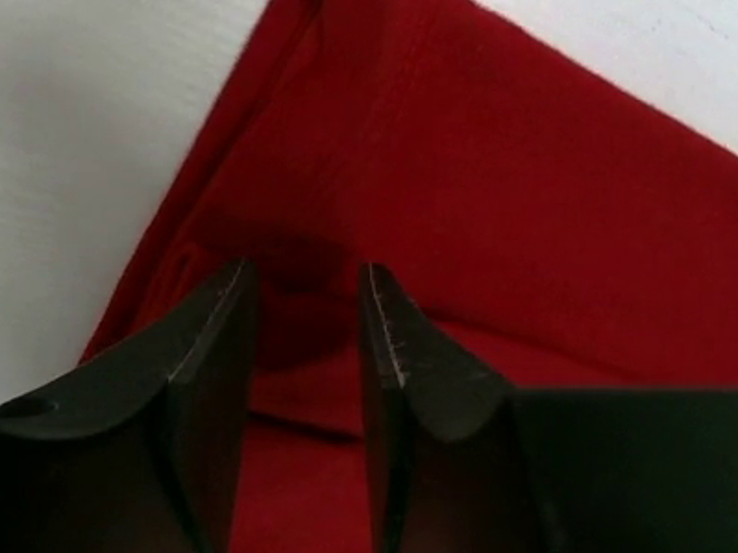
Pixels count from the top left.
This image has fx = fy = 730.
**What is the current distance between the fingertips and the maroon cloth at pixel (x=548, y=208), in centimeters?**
approximately 6.5 cm

